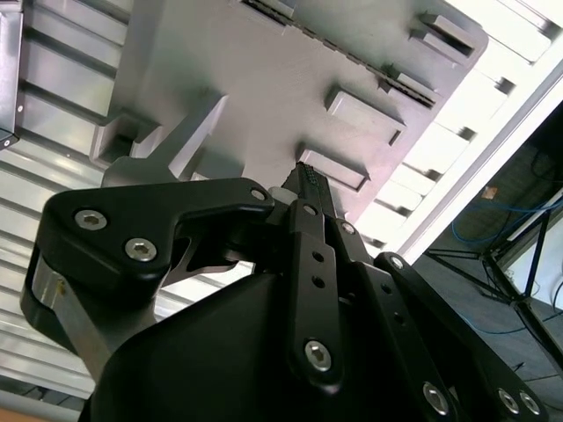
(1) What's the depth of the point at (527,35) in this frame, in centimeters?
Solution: 22.7cm.
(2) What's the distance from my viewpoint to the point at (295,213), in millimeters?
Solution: 117mm.
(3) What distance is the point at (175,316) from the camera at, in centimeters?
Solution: 7.0cm.
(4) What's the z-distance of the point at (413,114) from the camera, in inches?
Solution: 9.8in.
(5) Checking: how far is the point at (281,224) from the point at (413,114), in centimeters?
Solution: 17.9cm.
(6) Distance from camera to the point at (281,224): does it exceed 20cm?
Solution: No.
